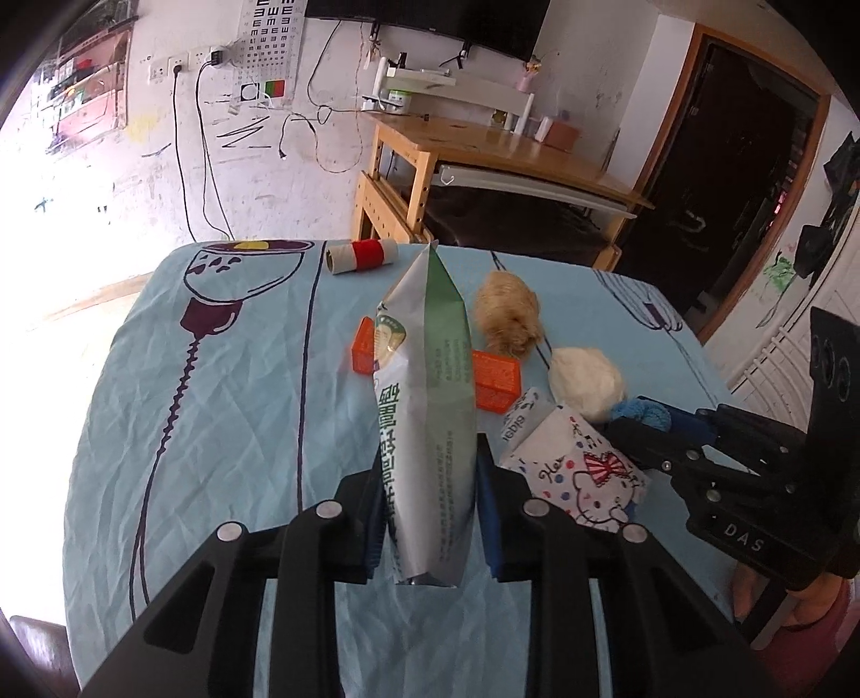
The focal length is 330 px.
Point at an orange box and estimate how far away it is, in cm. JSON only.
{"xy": [492, 379], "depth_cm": 17.1}
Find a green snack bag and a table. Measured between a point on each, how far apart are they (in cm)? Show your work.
Green snack bag: pixel (428, 407), depth ~ 10.3 cm
Table: pixel (216, 430), depth ~ 14.0 cm
Difference across the image ~ 11.0 cm
Depth difference = 14.0 - 10.3 = 3.7 cm
Total distance = sqrt(difference across the image**2 + depth difference**2) = sqrt(11.0**2 + 3.7**2) = 11.6 cm
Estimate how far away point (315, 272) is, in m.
0.230
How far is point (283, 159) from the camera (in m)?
1.044
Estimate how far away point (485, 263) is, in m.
0.288
